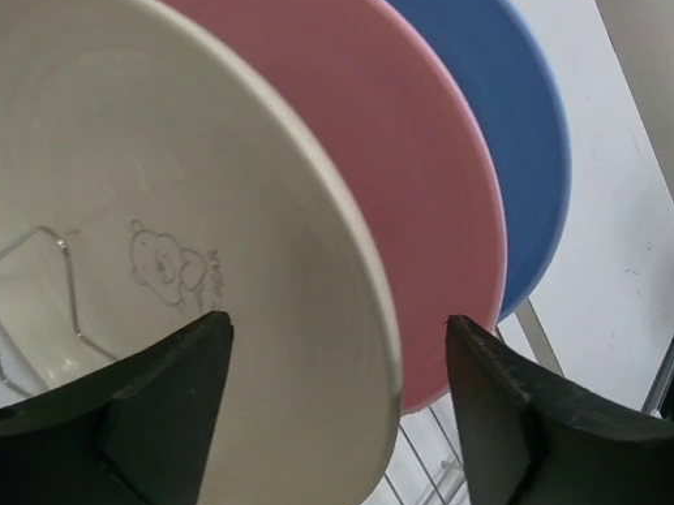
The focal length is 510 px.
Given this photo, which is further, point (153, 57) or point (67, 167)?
point (67, 167)

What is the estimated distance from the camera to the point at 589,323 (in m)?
0.572

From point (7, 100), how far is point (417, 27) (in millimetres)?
148

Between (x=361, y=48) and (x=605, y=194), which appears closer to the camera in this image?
(x=361, y=48)

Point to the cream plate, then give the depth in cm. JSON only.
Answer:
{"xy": [142, 236], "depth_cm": 17.2}

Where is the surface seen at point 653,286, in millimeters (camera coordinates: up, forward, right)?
(-49, 699, 446)

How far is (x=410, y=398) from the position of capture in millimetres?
201

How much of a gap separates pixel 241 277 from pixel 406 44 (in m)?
0.083

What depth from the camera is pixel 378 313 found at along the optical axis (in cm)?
12.0

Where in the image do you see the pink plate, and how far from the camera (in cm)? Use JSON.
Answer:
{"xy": [403, 172], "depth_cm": 16.9}

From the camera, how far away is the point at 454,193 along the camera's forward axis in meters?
0.161

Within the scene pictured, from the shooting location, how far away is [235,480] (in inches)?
7.51

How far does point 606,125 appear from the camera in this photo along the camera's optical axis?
0.686 metres

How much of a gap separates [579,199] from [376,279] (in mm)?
567

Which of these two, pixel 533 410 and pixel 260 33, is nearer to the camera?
pixel 533 410

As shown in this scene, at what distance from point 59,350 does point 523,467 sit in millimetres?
224

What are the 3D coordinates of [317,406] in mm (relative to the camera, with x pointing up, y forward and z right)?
(-47, 154, -6)

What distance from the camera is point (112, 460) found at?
0.079 metres

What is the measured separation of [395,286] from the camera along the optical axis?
19.0 centimetres

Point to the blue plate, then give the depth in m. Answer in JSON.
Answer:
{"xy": [512, 108], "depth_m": 0.195}
